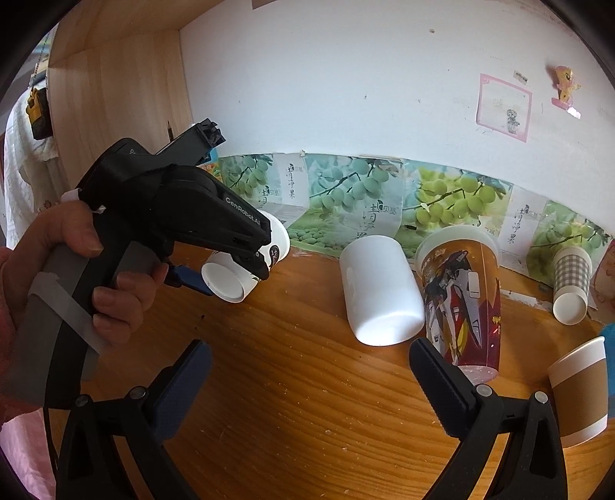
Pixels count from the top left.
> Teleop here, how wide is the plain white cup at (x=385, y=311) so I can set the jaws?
2.4in.
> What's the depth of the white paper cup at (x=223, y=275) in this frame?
8.2in.
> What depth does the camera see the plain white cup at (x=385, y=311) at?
6.4in.
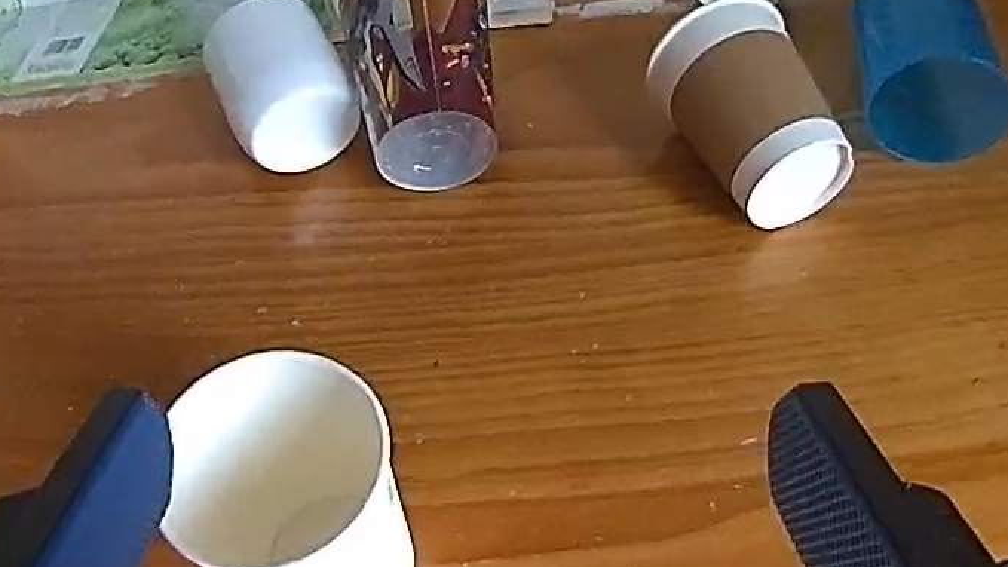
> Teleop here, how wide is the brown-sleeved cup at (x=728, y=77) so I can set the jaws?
2.3in.
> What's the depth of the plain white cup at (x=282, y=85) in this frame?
16.8in.
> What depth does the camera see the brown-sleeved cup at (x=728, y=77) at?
14.7in.
